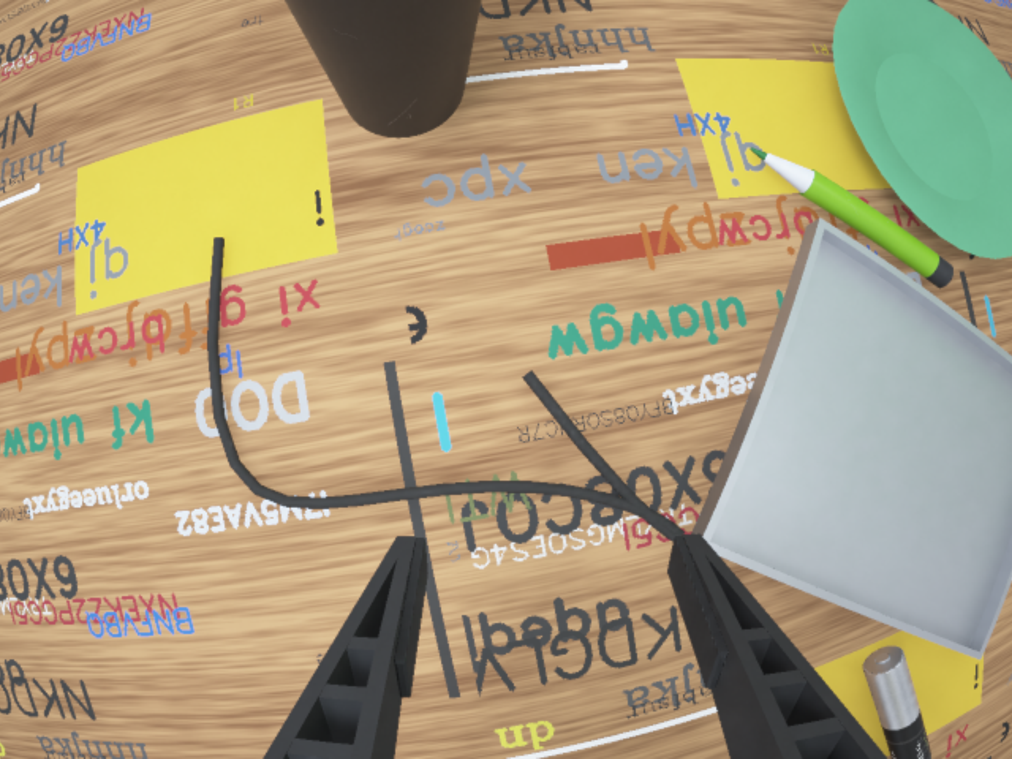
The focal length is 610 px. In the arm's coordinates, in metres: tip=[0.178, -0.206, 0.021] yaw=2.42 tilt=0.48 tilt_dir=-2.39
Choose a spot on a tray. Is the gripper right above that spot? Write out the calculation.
Tray: pixel (883, 451)
Where the gripper would land: (513, 501)
Offset right in the image ≈ 0.145 m
Offset up in the image ≈ 0.014 m
Image right, in the arm's axes = (cos(yaw), sin(yaw)) = (cos(2.42), sin(2.42)) = (-0.751, 0.661)
Image up, in the arm's axes = (-sin(yaw), cos(yaw)) = (-0.661, -0.751)
Move = offset right * image right + offset up * image up = 0.145 * (-0.751, 0.661) + 0.014 * (-0.661, -0.751) = (-0.118, 0.085) m
Goal = tip + move = (0.178, -0.206) + (-0.118, 0.085) = (0.060, -0.121) m
Distance to move = sqrt((-0.118)^2 + 0.085^2) = 0.145 m
Lined up (within 0.02 m)? 0.145 >= 0.02, so no
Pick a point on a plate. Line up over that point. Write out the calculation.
Plate: pixel (941, 124)
Where the gripper would land: (513, 501)
Offset right in the image ≈ 0.204 m
Offset up in the image ≈ 0.166 m
Image right, in the arm's axes = (cos(yaw), sin(yaw)) = (cos(2.42), sin(2.42)) = (-0.751, 0.661)
Image up, in the arm's axes = (-sin(yaw), cos(yaw)) = (-0.661, -0.751)
Move = offset right * image right + offset up * image up = 0.204 * (-0.751, 0.661) + 0.166 * (-0.661, -0.751) = (-0.263, 0.010) m
Goal = tip + move = (0.178, -0.206) + (-0.263, 0.010) = (-0.085, -0.196) m
Distance to move = sqrt((-0.263)^2 + 0.010^2) = 0.263 m
Lined up before the move (within 0.02 m)? 0.263 >= 0.02, so no
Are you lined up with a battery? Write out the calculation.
Battery: pixel (897, 704)
Where the gripper would land: (513, 501)
Offset right in the image ≈ 0.153 m
Offset up in the image ≈ -0.089 m
Image right, in the arm's axes = (cos(yaw), sin(yaw)) = (cos(2.42), sin(2.42)) = (-0.751, 0.661)
Image up, in the arm's axes = (-sin(yaw), cos(yaw)) = (-0.661, -0.751)
Move = offset right * image right + offset up * image up = 0.153 * (-0.751, 0.661) + (-0.089) * (-0.661, -0.751) = (-0.056, 0.168) m
Goal = tip + move = (0.178, -0.206) + (-0.056, 0.168) = (0.122, -0.038) m
Distance to move = sqrt((-0.056)^2 + 0.168^2) = 0.177 m
Lined up (within 0.02 m)? 0.177 >= 0.02, so no
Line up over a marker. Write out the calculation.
Marker: pixel (862, 219)
Where the gripper would land: (513, 501)
Offset right in the image ≈ 0.136 m
Offset up in the image ≈ 0.105 m
Image right, in the arm's axes = (cos(yaw), sin(yaw)) = (cos(2.42), sin(2.42)) = (-0.751, 0.661)
Image up, in the arm's axes = (-sin(yaw), cos(yaw)) = (-0.661, -0.751)
Move = offset right * image right + offset up * image up = 0.136 * (-0.751, 0.661) + 0.105 * (-0.661, -0.751) = (-0.172, 0.011) m
Goal = tip + move = (0.178, -0.206) + (-0.172, 0.011) = (0.006, -0.195) m
Distance to move = sqrt((-0.172)^2 + 0.011^2) = 0.172 m
Lined up before the move (within 0.02 m)? 0.172 >= 0.02, so no
